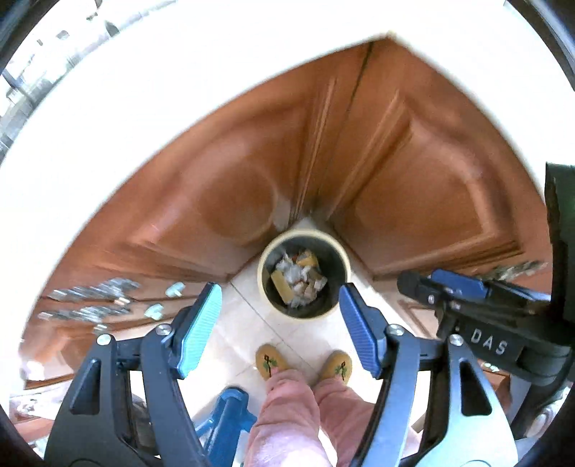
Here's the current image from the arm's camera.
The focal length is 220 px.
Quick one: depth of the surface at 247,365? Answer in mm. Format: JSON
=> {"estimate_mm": 727}
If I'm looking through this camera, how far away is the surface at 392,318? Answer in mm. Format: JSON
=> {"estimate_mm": 698}
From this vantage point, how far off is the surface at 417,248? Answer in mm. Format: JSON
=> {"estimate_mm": 387}
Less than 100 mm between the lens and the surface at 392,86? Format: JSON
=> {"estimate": false}
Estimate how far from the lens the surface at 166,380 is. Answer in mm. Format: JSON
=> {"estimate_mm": 50}
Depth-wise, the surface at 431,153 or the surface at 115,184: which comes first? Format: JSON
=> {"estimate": "surface at 115,184"}
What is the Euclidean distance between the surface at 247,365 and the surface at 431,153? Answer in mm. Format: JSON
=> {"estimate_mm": 857}
